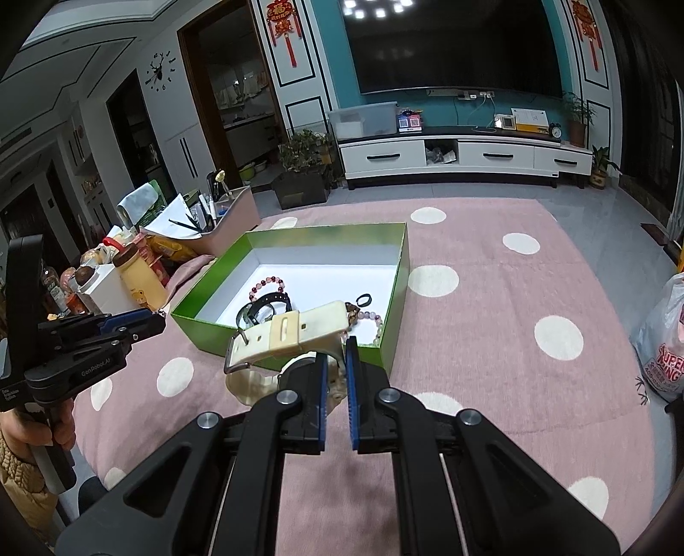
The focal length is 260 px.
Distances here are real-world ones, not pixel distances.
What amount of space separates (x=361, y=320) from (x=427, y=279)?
0.379 ft

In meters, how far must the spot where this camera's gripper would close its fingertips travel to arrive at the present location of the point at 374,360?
0.089

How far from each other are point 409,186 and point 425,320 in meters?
1.714

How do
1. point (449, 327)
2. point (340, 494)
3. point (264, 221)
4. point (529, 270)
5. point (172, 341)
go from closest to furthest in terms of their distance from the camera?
point (340, 494)
point (449, 327)
point (529, 270)
point (172, 341)
point (264, 221)

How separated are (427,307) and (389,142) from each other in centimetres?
163.2

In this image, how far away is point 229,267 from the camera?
0.405 metres

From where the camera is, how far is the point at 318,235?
0.396m

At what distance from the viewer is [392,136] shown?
62.31 inches

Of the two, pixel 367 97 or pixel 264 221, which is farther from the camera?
pixel 367 97

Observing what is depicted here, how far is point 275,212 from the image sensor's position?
1.944m

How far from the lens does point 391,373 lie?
25.6 centimetres

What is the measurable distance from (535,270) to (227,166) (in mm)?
2915

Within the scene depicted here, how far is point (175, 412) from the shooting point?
25.4 centimetres

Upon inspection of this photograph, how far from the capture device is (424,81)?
1462 millimetres

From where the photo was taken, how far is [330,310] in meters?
0.112

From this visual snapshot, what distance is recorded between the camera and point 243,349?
0.114 metres

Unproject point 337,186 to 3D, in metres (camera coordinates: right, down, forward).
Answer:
(-0.007, -0.732, 2.039)

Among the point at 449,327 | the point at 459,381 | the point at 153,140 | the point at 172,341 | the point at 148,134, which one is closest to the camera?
the point at 459,381

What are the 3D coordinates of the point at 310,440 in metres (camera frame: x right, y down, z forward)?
(-0.008, 0.046, 0.064)

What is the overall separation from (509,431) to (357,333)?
20.2 cm

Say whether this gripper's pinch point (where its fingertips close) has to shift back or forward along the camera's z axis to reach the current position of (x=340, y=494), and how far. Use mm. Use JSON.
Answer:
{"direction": "forward", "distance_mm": 37}

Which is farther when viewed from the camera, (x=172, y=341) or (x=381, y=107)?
(x=381, y=107)

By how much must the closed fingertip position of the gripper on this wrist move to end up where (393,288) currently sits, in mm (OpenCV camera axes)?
(52, -26, 117)

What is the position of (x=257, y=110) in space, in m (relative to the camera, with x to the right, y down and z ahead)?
(-1.273, -2.609, 3.387)

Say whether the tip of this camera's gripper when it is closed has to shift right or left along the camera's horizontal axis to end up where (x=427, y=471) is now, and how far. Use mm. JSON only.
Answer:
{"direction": "right", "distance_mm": 20}

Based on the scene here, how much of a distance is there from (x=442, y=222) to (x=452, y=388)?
0.330 meters
